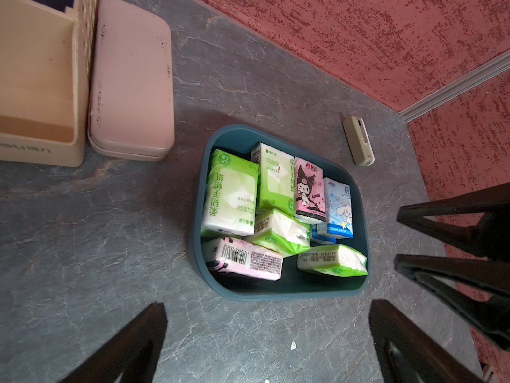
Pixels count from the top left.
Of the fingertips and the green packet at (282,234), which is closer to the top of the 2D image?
the green packet at (282,234)
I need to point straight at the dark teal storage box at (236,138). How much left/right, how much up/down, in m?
left by 0.036 / up by 0.027
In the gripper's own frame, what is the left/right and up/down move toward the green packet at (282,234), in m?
right by 0.014 / down by 0.043
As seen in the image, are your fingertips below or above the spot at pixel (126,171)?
below
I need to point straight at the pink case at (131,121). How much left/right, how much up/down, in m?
left by 0.129 / up by 0.050
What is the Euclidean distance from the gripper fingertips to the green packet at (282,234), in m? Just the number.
0.116
